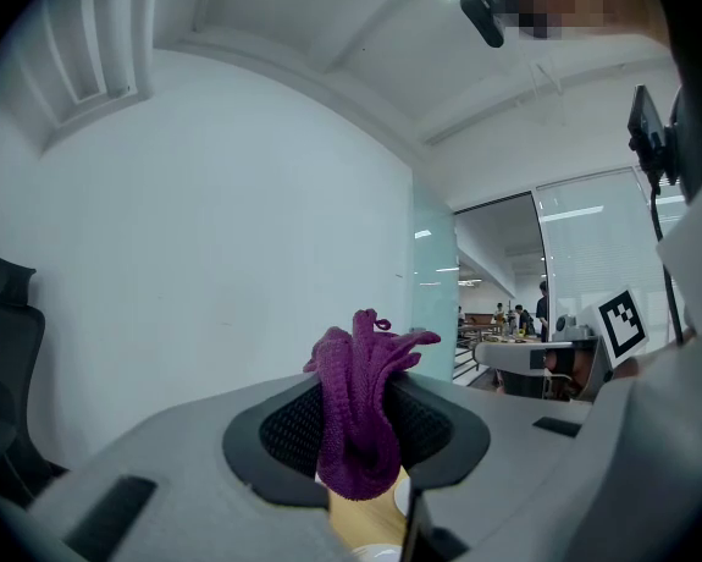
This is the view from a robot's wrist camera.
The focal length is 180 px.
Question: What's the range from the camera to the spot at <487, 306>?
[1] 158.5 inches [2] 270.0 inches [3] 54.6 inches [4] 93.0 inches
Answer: [1]

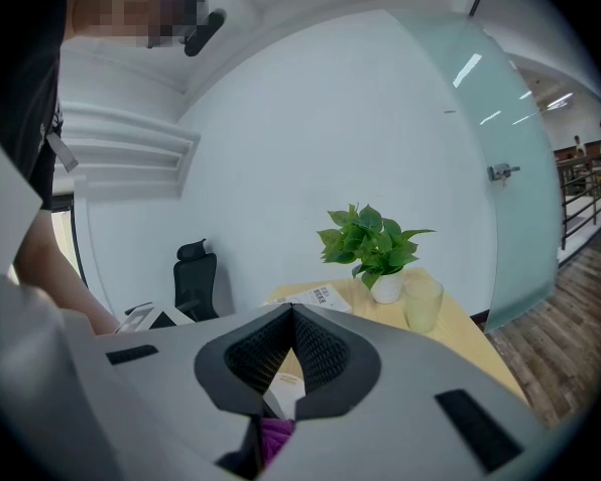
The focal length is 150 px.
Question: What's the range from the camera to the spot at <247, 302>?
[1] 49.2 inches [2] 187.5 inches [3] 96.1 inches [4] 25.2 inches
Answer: [1]

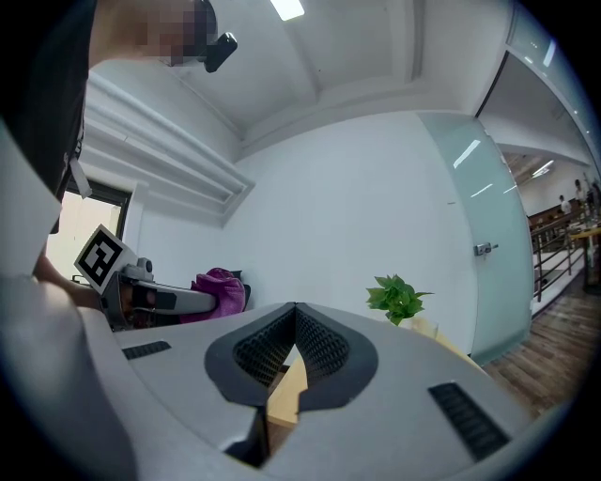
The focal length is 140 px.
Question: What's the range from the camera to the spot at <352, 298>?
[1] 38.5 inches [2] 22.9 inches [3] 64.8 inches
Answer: [1]

